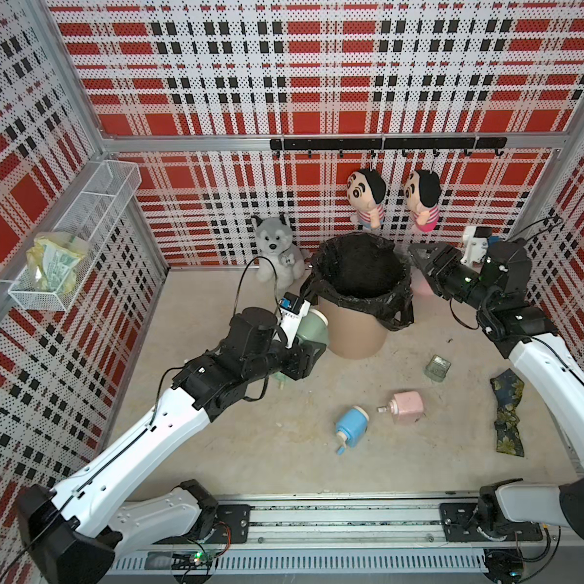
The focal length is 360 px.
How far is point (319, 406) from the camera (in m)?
0.919
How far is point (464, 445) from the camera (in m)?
0.856
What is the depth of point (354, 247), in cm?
94.7
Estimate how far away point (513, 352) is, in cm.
53.2
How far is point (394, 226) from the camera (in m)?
1.178
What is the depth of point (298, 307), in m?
0.629
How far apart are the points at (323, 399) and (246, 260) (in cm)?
59.4
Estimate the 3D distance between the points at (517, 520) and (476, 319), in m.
0.353
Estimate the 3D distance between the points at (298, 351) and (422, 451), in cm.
45.5
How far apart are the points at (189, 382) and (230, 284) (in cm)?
80.9
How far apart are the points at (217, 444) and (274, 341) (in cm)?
39.6
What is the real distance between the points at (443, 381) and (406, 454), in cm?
22.7
